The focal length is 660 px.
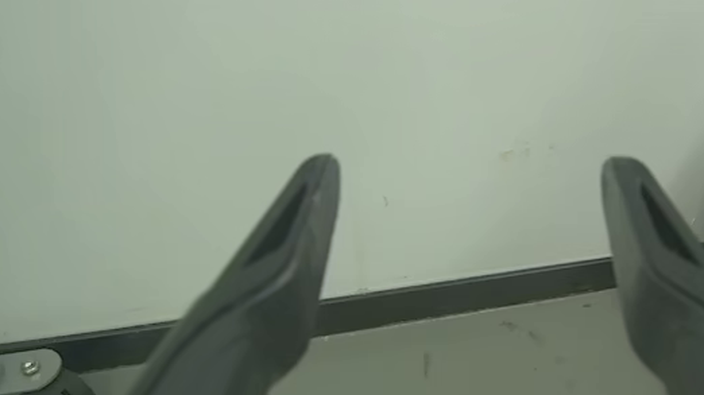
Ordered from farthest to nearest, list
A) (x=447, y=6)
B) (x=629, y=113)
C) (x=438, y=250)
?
(x=438, y=250)
(x=629, y=113)
(x=447, y=6)

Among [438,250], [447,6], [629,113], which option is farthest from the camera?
[438,250]

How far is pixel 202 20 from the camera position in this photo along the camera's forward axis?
51.3cm

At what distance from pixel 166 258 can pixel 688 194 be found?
543 mm

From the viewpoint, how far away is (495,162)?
0.623 m

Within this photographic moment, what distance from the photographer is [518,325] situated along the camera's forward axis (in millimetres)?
719

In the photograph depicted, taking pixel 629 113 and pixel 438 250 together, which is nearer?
pixel 629 113

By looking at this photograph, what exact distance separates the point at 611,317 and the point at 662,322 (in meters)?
0.683

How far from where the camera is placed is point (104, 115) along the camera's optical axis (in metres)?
0.551

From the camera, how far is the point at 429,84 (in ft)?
1.850

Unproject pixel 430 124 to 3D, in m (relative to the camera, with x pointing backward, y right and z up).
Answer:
(-0.590, 0.073, 0.066)

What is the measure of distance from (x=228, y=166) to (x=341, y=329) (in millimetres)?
232

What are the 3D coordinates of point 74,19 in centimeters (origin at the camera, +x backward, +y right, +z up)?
(-50.3, -19.7, 12.9)

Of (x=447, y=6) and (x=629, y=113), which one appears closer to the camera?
(x=447, y=6)

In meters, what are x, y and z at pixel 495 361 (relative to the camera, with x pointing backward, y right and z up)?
(-0.686, 0.152, -0.173)

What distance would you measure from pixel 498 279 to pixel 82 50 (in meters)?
0.455

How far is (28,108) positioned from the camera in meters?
0.541

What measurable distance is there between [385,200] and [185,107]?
19.8 centimetres

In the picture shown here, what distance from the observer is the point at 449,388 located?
66.5 cm

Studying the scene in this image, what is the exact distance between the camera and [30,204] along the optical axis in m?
0.593

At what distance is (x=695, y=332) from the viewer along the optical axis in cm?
8.5

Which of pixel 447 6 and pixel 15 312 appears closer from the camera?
pixel 447 6

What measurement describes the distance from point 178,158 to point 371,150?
0.533 feet
